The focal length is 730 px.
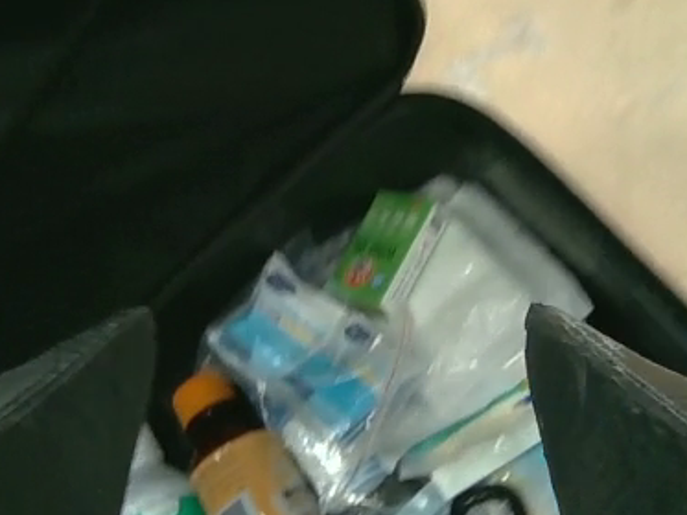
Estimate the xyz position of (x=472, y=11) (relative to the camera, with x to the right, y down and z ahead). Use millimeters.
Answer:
(71, -136, 397)

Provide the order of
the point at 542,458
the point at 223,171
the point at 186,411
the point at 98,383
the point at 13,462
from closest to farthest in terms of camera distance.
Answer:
the point at 13,462
the point at 98,383
the point at 223,171
the point at 542,458
the point at 186,411

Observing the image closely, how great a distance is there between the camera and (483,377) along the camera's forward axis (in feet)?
0.990

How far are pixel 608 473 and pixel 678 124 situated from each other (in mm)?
283

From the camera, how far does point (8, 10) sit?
0.580 ft

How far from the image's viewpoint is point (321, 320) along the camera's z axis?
317 mm

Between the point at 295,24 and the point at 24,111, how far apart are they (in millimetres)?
88

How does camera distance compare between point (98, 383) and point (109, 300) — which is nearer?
point (98, 383)

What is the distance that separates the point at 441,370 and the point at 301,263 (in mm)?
83

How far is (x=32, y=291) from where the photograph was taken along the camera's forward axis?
0.822 feet

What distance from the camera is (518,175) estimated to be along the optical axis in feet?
1.077

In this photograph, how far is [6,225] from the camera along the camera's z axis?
0.732ft

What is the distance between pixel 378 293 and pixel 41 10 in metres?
0.177

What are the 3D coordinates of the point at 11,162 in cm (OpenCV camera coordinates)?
(-9.5, -2.7, 20.7)

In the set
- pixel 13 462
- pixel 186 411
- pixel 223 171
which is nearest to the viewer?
pixel 13 462

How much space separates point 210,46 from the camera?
22.1cm

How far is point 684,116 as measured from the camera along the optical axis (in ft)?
1.120

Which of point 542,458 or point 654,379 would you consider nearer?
point 654,379

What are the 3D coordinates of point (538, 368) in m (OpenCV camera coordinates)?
(0.037, 0.021, 0.139)

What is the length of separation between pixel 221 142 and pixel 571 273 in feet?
0.494

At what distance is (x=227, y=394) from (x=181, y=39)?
16.6cm

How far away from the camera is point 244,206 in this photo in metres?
0.288
